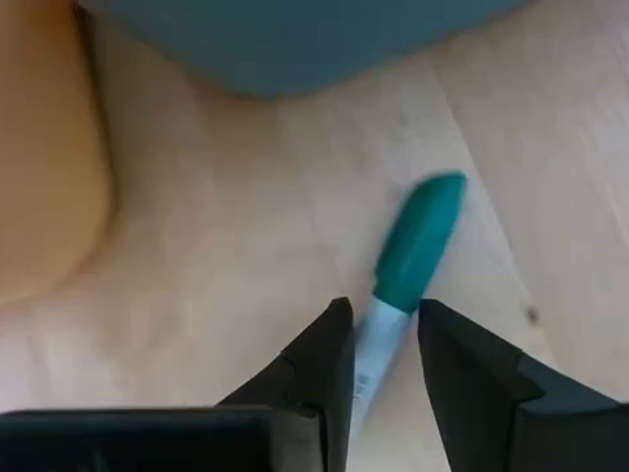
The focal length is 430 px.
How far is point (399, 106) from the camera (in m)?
0.123
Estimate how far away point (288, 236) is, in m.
0.123
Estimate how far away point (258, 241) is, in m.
0.124
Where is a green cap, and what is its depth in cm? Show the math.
Pixel: (416, 241)
Edge pixels: (388, 303), (449, 173)
Apparent span = √((449 − 388)² + (303 − 173)²) = 144 px
Real span ≈ 3.9 cm
Distance = focal length × real span ÷ apparent span = 430 × 3.9 ÷ 144 = 11.6 cm
